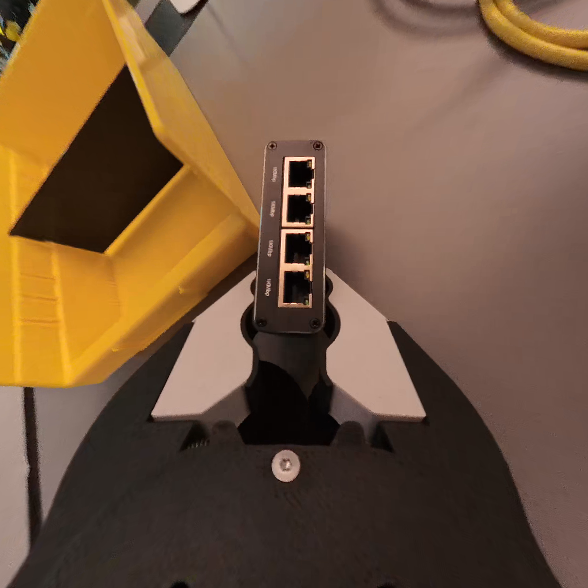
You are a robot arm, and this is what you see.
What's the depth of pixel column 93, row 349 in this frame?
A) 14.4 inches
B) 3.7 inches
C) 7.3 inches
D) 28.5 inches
C)

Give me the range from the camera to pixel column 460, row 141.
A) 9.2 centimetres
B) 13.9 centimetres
B)

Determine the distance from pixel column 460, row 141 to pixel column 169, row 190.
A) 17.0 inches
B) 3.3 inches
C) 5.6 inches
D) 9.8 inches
D)

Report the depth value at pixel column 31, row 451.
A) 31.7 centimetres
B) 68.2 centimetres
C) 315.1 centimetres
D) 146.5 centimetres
A)

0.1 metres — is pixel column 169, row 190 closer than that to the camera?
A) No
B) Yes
A)

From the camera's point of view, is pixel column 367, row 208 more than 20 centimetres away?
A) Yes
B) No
B)

